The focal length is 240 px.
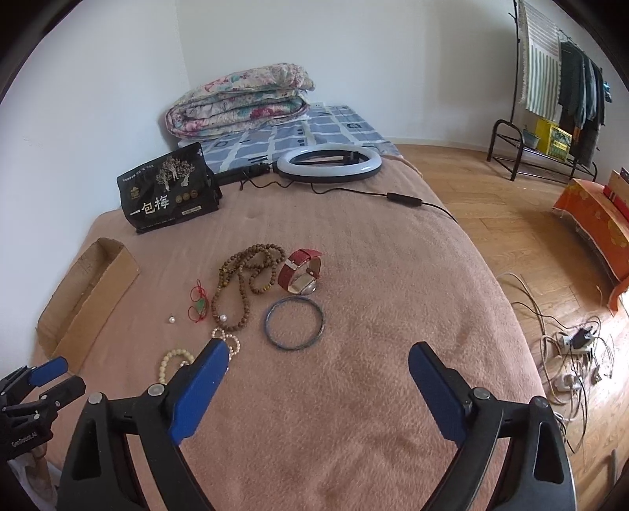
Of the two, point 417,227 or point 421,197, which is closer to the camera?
point 417,227

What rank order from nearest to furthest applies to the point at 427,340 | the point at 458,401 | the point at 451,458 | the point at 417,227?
the point at 458,401, the point at 451,458, the point at 427,340, the point at 417,227

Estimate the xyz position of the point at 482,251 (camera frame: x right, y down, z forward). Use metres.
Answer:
(0.634, -0.081, 0.766)

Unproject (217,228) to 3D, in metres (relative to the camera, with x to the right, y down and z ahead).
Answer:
(-0.187, -0.083, 0.425)

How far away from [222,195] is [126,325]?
1.165 ft

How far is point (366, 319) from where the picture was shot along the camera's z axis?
273mm

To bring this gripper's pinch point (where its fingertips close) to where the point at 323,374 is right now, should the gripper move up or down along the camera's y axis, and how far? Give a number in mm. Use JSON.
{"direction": "down", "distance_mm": 68}

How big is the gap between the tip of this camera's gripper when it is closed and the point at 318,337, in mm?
137

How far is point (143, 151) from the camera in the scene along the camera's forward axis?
30.80 inches

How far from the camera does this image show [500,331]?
23.5cm

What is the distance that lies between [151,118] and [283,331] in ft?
4.04

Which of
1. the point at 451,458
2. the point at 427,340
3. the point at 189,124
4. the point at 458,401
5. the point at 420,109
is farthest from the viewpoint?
the point at 420,109

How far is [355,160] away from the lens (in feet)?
1.72

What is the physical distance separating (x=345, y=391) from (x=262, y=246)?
0.24 meters

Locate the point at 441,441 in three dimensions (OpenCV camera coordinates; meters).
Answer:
(0.121, 0.163, 0.168)

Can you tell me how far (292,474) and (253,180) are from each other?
0.58m

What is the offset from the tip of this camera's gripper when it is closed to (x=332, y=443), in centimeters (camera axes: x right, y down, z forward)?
(1.4, 12.2, 5.6)

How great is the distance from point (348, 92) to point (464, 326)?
5.296 ft

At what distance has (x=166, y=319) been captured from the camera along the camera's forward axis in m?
0.29

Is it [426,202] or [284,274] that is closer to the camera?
[284,274]

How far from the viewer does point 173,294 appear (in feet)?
1.06

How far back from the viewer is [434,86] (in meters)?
1.18

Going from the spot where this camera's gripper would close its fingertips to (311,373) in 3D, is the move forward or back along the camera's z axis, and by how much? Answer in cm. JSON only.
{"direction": "forward", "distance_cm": 10.6}

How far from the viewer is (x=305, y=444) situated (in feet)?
0.61

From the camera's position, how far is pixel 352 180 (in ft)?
1.56

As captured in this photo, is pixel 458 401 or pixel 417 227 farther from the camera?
pixel 417 227

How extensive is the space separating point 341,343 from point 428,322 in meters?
0.11
